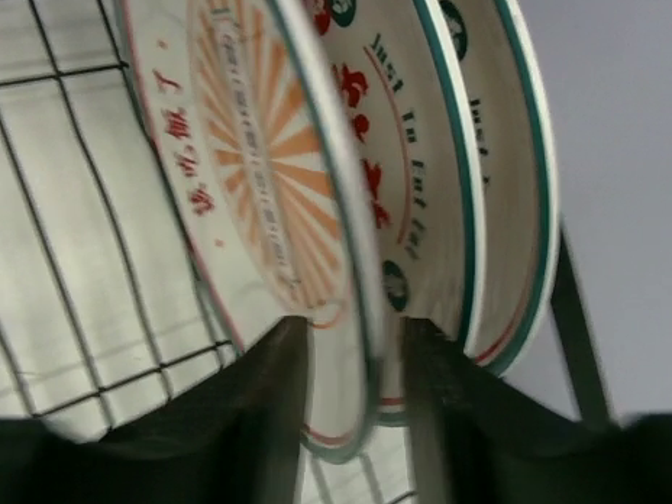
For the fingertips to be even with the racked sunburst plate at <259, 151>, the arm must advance 4.9 centimeters.
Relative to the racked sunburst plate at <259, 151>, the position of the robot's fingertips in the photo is lower.
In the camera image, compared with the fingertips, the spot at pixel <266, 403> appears lower.
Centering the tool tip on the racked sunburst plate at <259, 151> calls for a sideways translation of 2.8 centimeters to the left.
